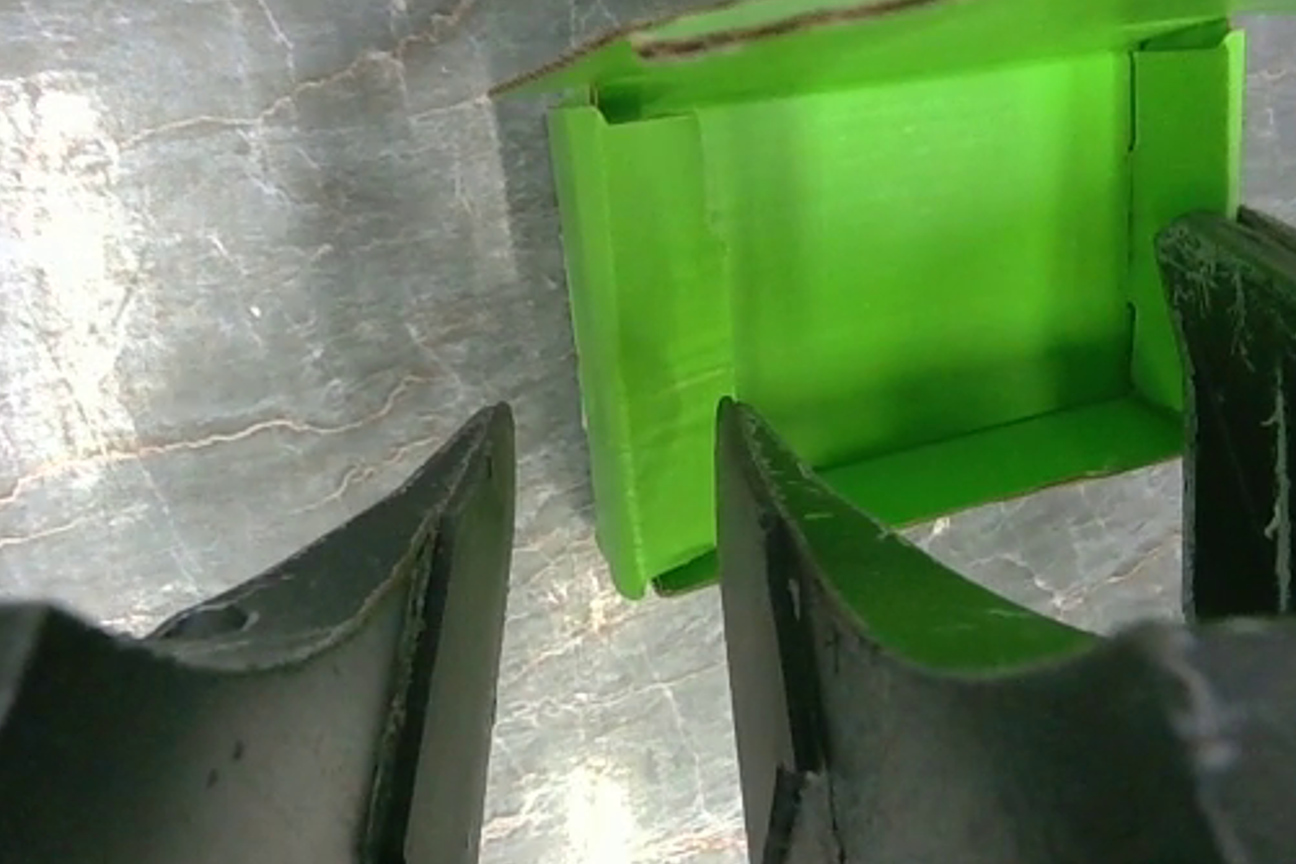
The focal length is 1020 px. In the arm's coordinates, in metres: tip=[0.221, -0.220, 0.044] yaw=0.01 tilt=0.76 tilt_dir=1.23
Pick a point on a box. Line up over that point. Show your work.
Box: at (922, 259)
Spot straight below the gripper: (574, 401)
Gap right in the picture ≈ 0.074 m
Gap up in the picture ≈ 0.018 m
Picture right, in the arm's axes = (cos(yaw), sin(yaw)) = (cos(0.01), sin(0.01)) = (1.000, 0.010)
Picture up, in the arm's axes = (-sin(yaw), cos(yaw)) = (-0.010, 1.000)
Move = gap right × picture right + gap up × picture up = 0.074 × (1.000, 0.010) + 0.018 × (-0.010, 1.000) = (0.074, 0.019) m
New position = tip + move = (0.221, -0.220) + (0.074, 0.019) = (0.295, -0.201) m
Length of the move = √(0.074² + 0.019²) = 0.076 m
Lined up before moving (within 0.02 m)? 0.076 ≥ 0.02, so no
